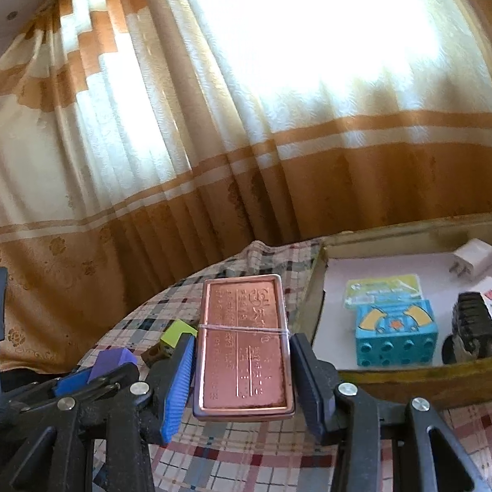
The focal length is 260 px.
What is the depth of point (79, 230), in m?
1.031
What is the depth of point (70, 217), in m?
0.987
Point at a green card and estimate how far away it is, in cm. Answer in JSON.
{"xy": [384, 288], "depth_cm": 20.3}
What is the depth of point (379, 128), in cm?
39.5
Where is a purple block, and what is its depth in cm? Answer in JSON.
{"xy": [112, 359], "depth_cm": 18.8}
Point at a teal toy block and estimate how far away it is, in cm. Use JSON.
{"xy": [396, 339], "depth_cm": 14.9}
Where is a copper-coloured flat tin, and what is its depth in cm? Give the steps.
Position in the image: (243, 341)
Edges: (196, 353), (288, 345)
Apparent size = √((288 − 196)² + (353 − 345)²) = 92 px
True size ≈ 4.1 cm
Depth = focal length × true size / apparent size = 260 × 4.1 / 92 = 11.6 cm
